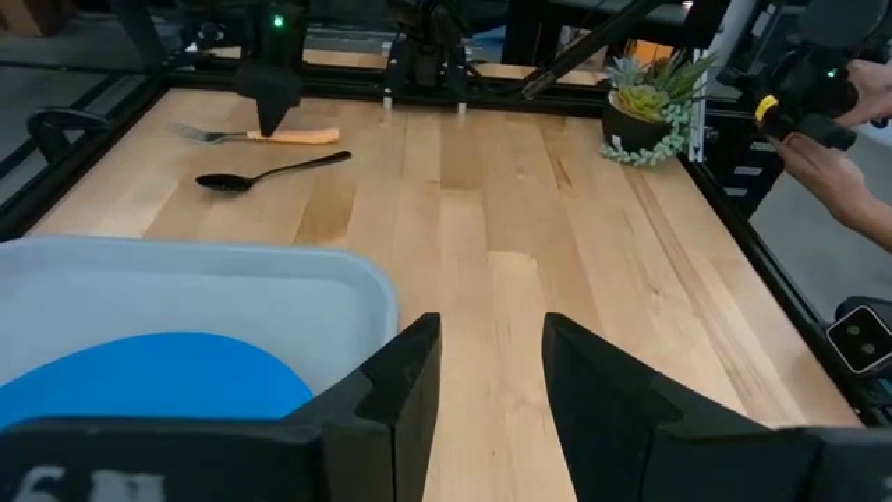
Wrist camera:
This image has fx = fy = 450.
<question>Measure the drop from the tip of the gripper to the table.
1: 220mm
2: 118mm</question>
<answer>1</answer>
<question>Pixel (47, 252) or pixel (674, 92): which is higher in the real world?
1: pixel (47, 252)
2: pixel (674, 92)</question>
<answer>2</answer>
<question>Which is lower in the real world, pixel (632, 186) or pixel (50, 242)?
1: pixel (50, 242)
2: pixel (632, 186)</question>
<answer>2</answer>
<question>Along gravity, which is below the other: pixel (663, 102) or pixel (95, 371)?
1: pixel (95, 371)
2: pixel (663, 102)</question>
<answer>1</answer>
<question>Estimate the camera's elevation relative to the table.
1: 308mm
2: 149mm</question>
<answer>1</answer>
